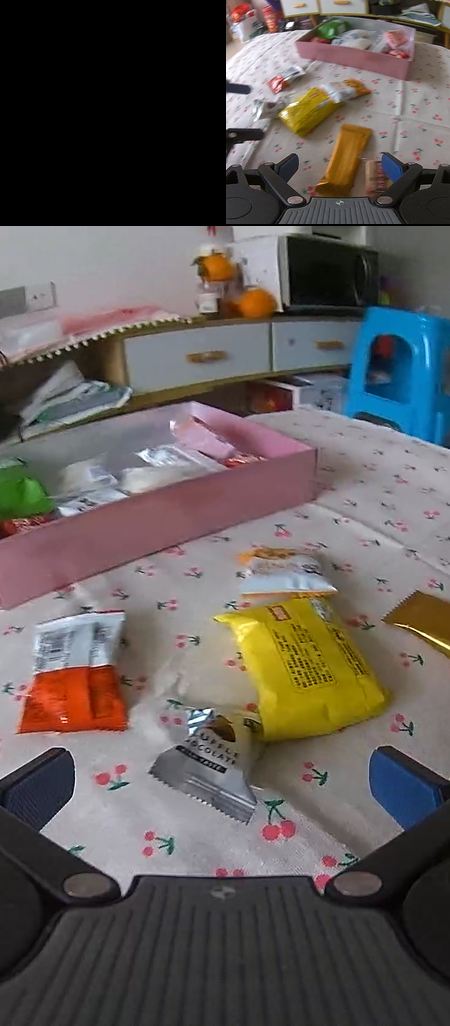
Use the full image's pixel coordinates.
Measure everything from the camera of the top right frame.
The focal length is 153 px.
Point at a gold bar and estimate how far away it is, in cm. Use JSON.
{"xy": [345, 161], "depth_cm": 17.3}
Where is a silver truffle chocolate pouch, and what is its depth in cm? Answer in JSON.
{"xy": [266, 109], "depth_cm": 22.2}
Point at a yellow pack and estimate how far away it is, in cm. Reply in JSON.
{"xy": [307, 112], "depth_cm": 21.3}
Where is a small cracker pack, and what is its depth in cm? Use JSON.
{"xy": [375, 177], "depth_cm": 14.9}
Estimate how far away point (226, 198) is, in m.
0.047
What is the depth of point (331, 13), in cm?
99.8
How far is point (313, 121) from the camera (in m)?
0.212
